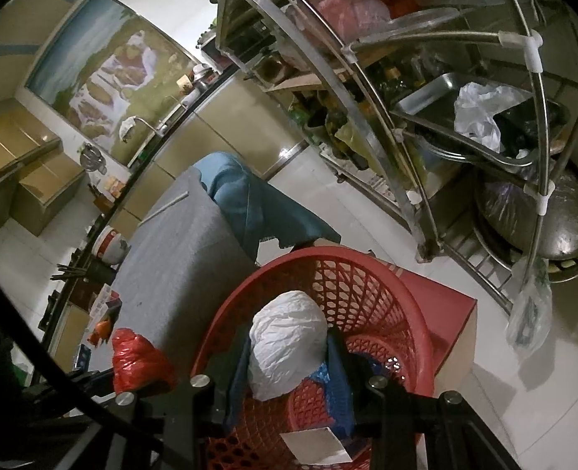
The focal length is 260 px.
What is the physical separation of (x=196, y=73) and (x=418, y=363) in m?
2.049

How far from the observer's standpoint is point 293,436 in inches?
7.02

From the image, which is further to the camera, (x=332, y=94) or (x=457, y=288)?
(x=457, y=288)

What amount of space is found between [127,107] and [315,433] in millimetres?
2420

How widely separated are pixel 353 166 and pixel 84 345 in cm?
103.4

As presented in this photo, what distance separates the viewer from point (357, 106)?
43.9 cm

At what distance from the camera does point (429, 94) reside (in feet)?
1.298

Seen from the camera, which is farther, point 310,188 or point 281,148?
point 281,148

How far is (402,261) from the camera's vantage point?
771 millimetres

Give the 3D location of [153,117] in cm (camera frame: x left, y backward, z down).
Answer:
(112.8, -178.1, -102.9)

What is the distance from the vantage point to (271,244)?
17.15 inches

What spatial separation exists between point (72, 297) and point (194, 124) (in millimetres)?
1222

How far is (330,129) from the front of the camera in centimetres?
77.1

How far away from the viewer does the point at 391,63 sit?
0.585 meters

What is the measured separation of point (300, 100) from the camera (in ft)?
4.623

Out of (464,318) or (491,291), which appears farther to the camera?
(491,291)

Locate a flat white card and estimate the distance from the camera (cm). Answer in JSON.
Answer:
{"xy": [316, 444], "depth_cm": 16.6}

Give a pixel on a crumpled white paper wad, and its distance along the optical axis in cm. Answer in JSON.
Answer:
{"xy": [285, 351], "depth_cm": 9.6}

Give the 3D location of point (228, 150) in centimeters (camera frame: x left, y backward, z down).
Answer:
(39.3, -160.2, -57.0)

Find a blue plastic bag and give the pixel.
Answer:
[321,374]
